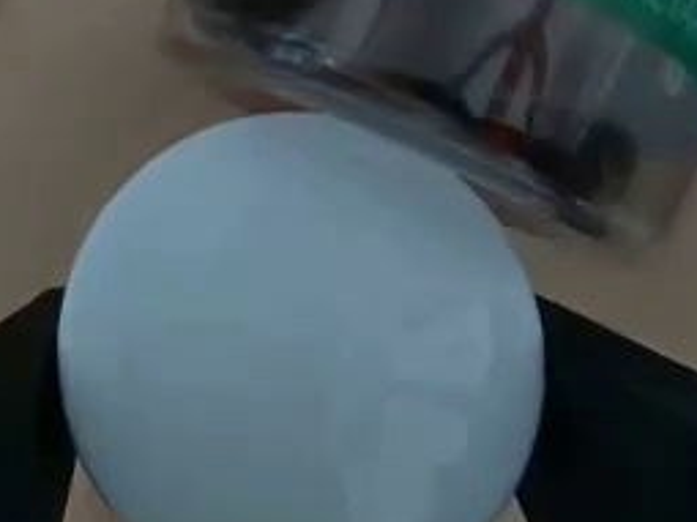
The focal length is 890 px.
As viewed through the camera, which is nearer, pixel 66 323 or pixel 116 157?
pixel 66 323

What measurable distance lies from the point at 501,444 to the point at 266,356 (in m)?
0.024

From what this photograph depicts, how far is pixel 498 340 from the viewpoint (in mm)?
90

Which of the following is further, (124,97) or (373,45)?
(124,97)

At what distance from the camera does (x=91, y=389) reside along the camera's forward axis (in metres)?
0.085

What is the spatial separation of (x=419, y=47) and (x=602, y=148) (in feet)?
0.076

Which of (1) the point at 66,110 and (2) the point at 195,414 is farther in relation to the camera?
(1) the point at 66,110

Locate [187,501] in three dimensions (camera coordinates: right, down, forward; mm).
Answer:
(-16, 23, 85)

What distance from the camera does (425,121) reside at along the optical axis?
0.311 ft

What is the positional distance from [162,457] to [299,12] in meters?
0.049

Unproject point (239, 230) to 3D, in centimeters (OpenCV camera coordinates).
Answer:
(-1.1, -0.3, 8.9)

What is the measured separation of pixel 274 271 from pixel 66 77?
0.207ft

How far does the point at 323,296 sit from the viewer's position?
0.088 metres

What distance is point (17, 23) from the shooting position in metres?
0.127

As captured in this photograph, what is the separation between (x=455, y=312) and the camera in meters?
0.090

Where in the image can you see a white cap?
(302, 397)

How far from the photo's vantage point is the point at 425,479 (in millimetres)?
88

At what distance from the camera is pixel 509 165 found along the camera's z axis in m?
0.097
